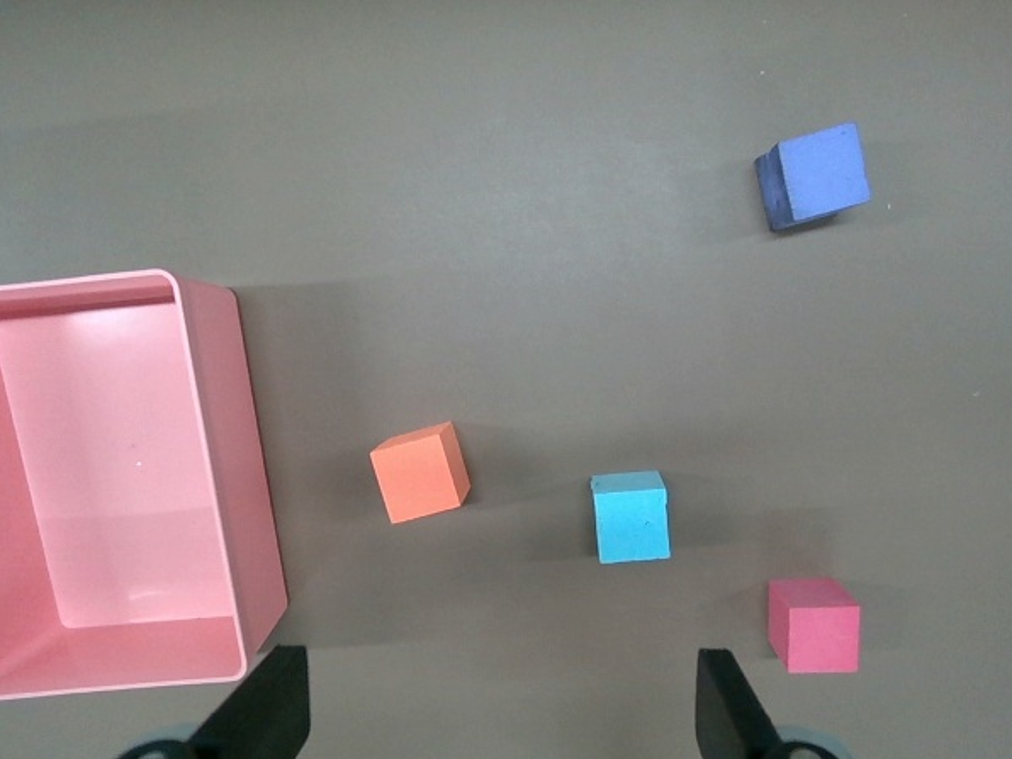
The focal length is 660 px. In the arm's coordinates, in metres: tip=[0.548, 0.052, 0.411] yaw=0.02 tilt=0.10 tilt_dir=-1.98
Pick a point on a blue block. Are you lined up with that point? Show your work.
Blue block: pixel (810, 177)
Where the gripper would land: (556, 398)
Offset right in the image ≈ 0.192 m
Offset up in the image ≈ 0.172 m
Image right, in the arm's axes = (cos(yaw), sin(yaw)) = (cos(0.02), sin(0.02)) = (1.000, 0.020)
Image up, in the arm's axes = (-sin(yaw), cos(yaw)) = (-0.020, 1.000)
Move = offset right × image right + offset up × image up = 0.192 × (1.000, 0.020) + 0.172 × (-0.020, 1.000) = (0.189, 0.176) m
Target = tip + move = (0.548, 0.052) + (0.189, 0.176) = (0.737, 0.228) m
Length of the move = √(0.189² + 0.176²) = 0.258 m
Lined up (within 0.02 m)? 0.258 ≥ 0.02, so no
